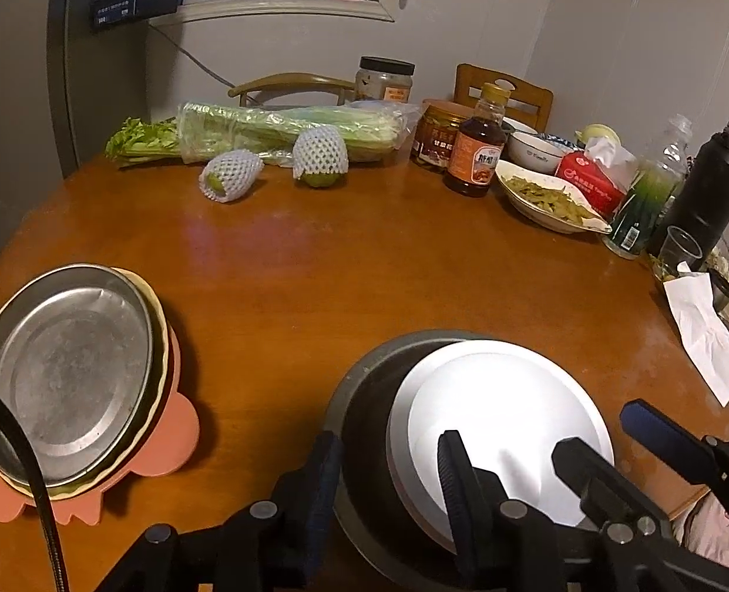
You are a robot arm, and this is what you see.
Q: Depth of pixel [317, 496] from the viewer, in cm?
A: ~8.1 centimeters
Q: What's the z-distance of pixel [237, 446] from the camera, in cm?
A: ~17.6 centimeters
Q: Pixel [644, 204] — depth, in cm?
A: ~36.6 centimeters
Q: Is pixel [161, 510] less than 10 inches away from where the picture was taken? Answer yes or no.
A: yes
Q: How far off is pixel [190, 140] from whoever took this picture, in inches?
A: ~15.3 inches
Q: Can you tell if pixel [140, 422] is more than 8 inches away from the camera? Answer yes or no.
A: no
